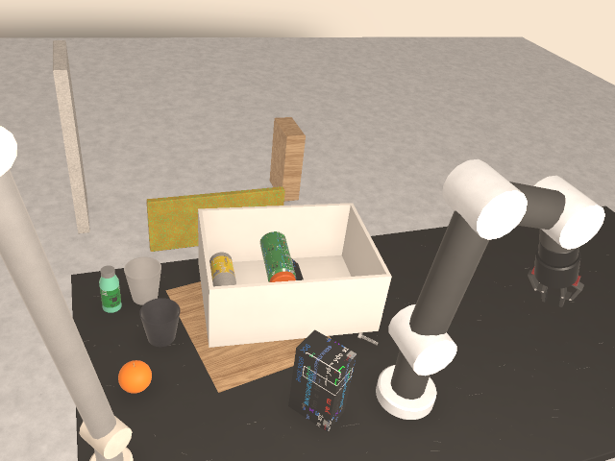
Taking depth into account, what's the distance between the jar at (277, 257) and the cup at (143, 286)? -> about 0.31 m
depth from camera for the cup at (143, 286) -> about 1.32 m
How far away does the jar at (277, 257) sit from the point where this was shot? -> about 1.32 m
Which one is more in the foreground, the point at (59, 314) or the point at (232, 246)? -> the point at (59, 314)
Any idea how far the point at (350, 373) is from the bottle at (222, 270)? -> about 0.46 m
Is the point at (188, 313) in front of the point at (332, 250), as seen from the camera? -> yes
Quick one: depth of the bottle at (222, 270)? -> about 1.40 m
